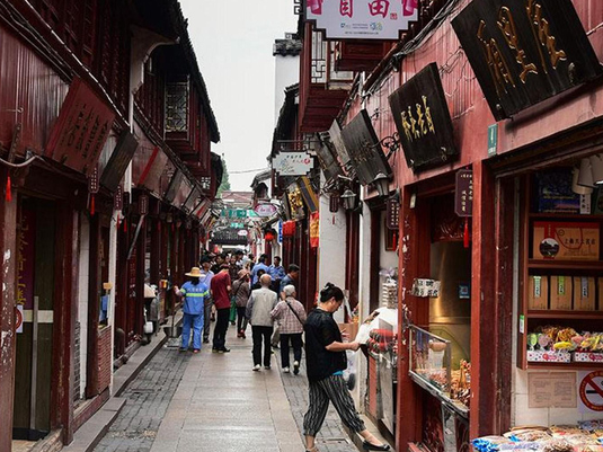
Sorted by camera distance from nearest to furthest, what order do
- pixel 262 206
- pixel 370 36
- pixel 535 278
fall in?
1. pixel 535 278
2. pixel 370 36
3. pixel 262 206

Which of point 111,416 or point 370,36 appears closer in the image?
point 370,36

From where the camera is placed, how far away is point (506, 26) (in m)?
5.36

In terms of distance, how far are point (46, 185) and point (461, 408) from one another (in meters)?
4.76

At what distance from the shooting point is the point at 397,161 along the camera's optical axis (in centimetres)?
1010

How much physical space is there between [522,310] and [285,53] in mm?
36046

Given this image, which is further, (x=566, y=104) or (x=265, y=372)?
(x=265, y=372)

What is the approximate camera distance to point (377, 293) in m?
12.1

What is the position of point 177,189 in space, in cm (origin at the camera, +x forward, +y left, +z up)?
(2361, 351, 102)

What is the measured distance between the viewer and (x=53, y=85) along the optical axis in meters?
8.34

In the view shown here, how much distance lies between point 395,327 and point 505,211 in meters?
3.62

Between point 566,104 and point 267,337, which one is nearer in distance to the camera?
point 566,104

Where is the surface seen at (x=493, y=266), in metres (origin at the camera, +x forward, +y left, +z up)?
(6.76, -1.52, -0.32)

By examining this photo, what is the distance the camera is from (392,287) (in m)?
10.5

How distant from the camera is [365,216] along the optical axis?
1242 cm

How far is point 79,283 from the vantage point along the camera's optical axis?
11.1 meters

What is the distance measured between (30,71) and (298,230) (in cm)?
2126

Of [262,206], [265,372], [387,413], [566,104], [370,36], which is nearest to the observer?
[566,104]

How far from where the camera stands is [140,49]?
14.0 meters

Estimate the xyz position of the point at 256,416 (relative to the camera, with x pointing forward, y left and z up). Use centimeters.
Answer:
(1236, 66, -279)

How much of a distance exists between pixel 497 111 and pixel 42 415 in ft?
20.5

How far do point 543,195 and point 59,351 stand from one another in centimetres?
571

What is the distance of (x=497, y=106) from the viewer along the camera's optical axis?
20.0ft
